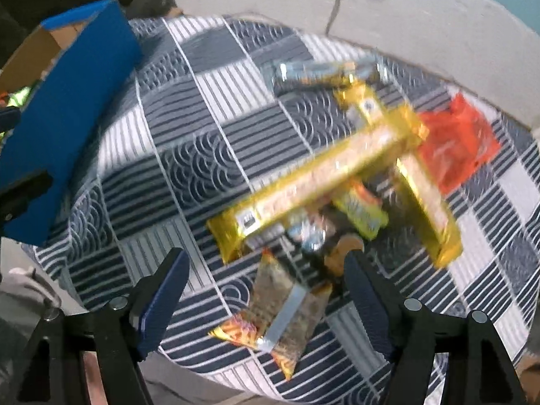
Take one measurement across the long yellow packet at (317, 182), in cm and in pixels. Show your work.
Real span ≈ 3.8 cm
Endpoints: (305, 163), (329, 201)
Span in the image = √((329 - 305)² + (201 - 163)²) = 45 px
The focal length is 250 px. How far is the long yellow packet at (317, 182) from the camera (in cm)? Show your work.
Distance from the camera = focal length · real span / span in the image = 250 · 3.8 / 45 = 21.1 cm
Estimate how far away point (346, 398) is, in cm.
15.8
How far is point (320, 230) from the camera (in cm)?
21.6
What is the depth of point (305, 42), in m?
0.284
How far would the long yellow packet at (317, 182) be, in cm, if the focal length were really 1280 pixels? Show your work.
Distance from the camera = focal length · real span / span in the image = 1280 · 3.8 / 45 = 108.1 cm
